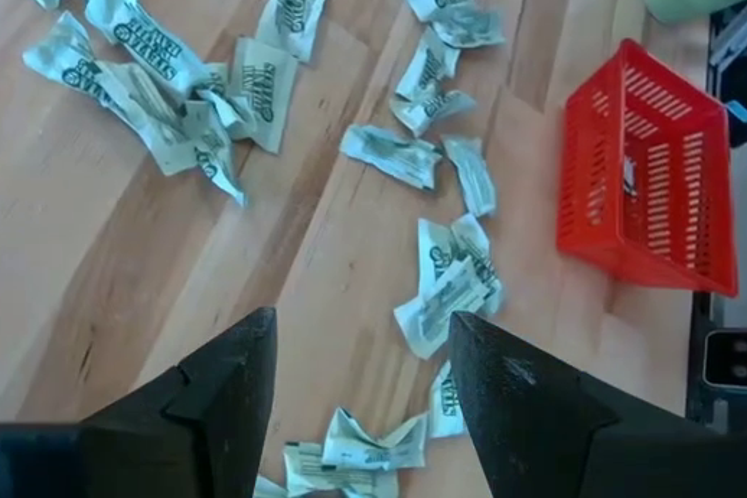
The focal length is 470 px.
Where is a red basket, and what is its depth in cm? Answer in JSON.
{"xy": [646, 158], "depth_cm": 37.7}
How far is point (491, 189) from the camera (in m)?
0.29
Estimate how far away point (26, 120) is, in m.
0.21
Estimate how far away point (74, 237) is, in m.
0.20
